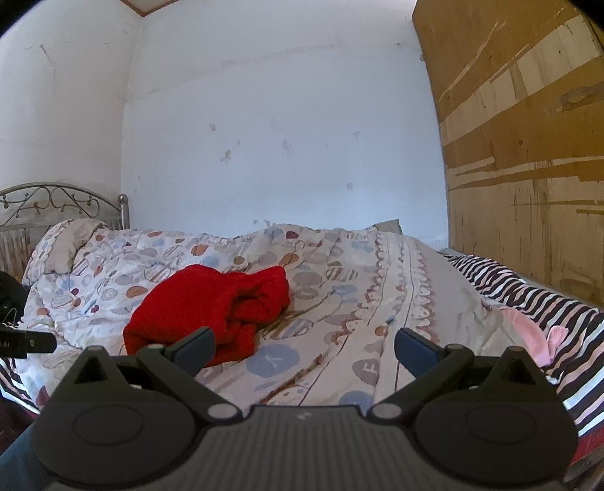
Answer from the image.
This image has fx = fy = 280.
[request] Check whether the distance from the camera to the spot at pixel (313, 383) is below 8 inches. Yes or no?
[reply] no
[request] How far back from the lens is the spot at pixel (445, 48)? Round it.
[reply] about 42 inches
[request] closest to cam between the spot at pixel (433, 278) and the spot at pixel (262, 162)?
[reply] the spot at pixel (433, 278)
